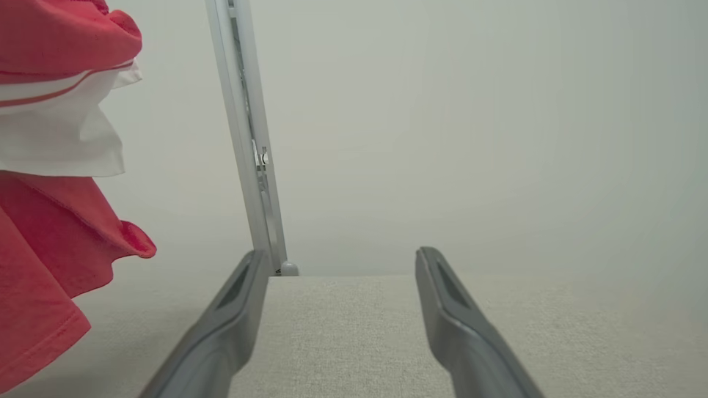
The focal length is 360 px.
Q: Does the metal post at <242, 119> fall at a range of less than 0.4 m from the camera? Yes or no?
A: no
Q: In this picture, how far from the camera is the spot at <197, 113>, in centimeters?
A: 71.4 cm
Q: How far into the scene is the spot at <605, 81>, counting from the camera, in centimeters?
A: 62.6 cm
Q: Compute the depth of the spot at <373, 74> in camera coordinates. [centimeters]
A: 67.1 cm
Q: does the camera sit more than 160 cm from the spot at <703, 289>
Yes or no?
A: no
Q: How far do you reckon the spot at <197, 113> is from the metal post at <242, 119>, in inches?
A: 3.5 in
